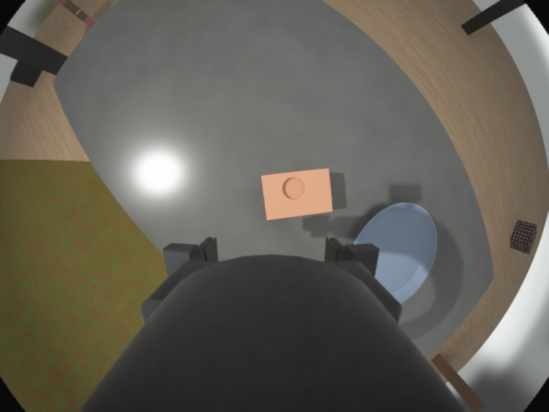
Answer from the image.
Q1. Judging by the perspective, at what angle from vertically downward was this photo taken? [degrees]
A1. 8

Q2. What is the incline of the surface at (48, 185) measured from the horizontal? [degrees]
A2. 90

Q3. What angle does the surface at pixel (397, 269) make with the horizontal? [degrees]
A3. 0

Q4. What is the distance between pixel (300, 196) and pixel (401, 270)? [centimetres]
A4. 27

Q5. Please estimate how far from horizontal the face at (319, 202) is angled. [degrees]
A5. 0

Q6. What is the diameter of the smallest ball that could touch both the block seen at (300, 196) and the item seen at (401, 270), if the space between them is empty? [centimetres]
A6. 8

